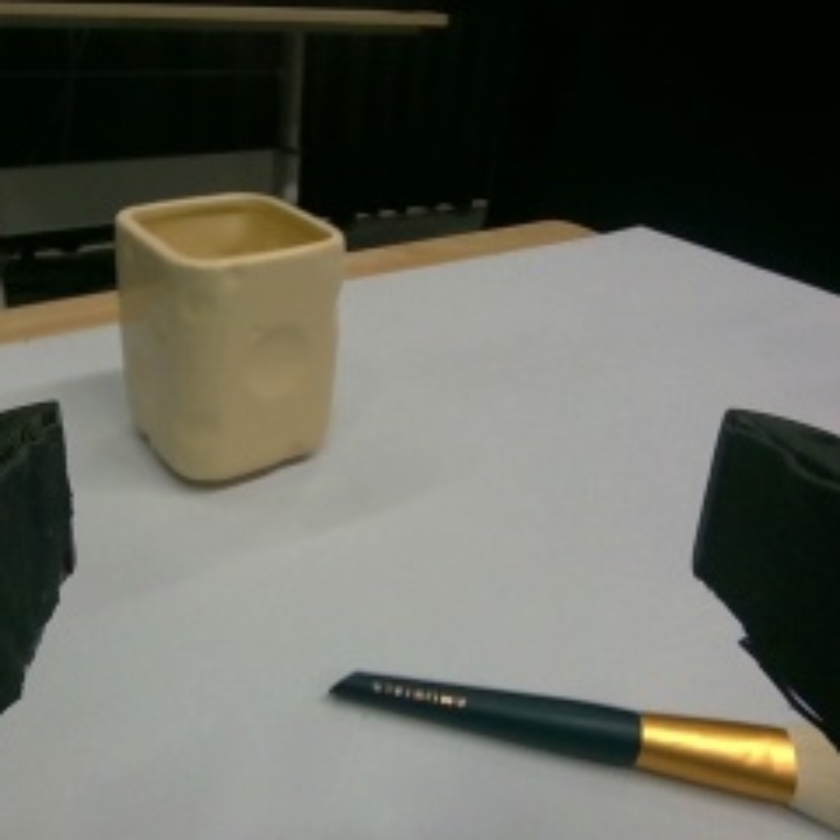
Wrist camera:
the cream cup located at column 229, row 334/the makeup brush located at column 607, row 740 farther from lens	the cream cup
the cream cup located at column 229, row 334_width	98 millimetres
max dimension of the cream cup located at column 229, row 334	139 millimetres
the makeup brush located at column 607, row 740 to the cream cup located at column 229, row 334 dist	198 millimetres
